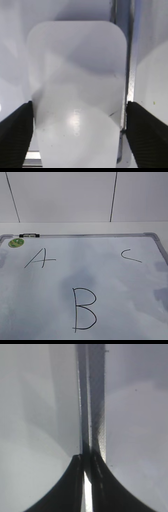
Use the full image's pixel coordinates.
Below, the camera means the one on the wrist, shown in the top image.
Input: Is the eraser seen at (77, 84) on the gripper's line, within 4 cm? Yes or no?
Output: Yes.
